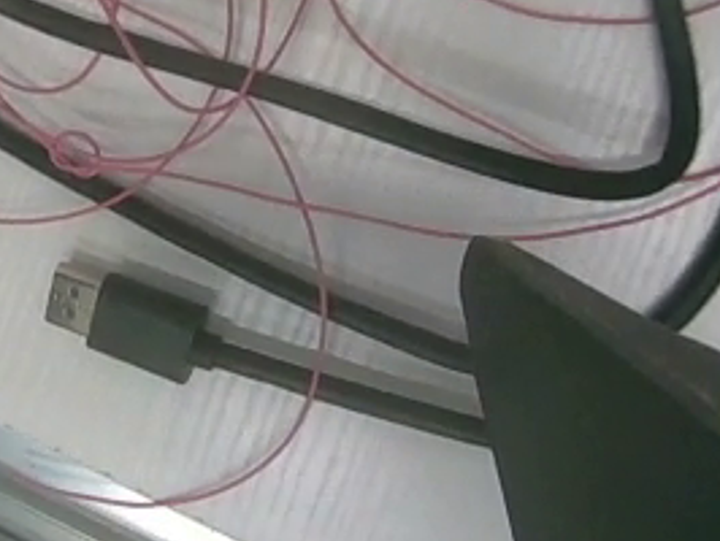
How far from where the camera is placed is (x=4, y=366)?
0.878 ft

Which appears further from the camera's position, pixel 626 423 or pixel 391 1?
pixel 391 1

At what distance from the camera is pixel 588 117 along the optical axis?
0.245 m

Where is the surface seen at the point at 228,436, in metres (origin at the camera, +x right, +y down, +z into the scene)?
(-0.033, 0.041, 0.265)

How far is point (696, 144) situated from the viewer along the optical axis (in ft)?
0.782

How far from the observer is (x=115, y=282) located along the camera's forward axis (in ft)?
0.829

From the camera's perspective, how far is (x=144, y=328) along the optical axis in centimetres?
25.2

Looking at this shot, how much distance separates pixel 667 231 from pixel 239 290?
0.320 ft

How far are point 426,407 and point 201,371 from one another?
0.055 meters

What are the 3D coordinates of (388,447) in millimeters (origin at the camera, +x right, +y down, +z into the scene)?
(6, 41, 262)

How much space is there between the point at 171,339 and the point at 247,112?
0.057 m

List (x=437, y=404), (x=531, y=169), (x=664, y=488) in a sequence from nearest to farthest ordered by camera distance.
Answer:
(x=664, y=488) < (x=531, y=169) < (x=437, y=404)

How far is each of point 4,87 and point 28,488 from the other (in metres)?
0.105

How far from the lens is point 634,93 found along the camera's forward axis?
0.244 metres

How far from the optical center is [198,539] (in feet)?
0.892

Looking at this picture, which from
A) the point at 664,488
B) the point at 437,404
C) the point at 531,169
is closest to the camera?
the point at 664,488

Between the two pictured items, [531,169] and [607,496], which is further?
[531,169]

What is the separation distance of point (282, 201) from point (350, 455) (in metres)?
0.063

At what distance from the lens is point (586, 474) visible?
4.55 inches

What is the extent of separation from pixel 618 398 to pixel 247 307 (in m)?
0.160

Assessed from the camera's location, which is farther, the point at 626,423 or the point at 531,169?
the point at 531,169

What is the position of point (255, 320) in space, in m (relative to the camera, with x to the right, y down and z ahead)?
(-0.026, 0.012, 0.259)

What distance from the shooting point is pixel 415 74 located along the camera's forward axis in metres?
0.247
